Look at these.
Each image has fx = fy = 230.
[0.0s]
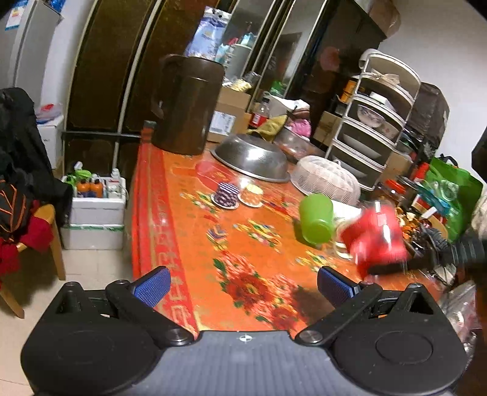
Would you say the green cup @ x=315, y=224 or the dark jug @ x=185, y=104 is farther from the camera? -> the dark jug
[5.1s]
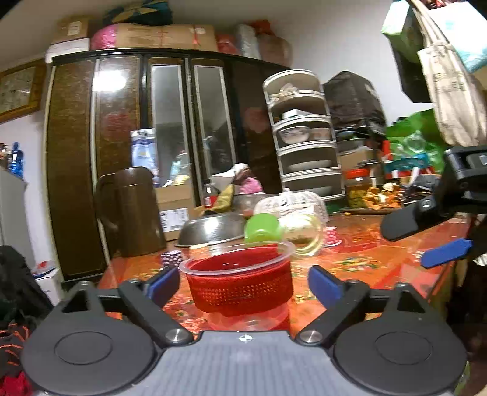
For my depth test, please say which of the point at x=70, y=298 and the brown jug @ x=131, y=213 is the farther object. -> the brown jug @ x=131, y=213
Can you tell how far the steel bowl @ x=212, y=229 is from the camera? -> 638 millimetres
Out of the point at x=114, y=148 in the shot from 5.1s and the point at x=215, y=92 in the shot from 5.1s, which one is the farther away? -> the point at x=215, y=92 in the shot from 5.1s
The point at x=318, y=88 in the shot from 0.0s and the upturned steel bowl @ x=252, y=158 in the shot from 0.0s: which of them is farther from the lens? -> the point at x=318, y=88 in the shot from 0.0s
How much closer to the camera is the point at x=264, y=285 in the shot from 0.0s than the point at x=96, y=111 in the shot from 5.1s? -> 748 millimetres
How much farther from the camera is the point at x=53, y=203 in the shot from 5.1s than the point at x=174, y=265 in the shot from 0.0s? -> 662 millimetres
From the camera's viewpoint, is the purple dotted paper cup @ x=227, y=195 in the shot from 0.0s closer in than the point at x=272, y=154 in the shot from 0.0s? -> yes
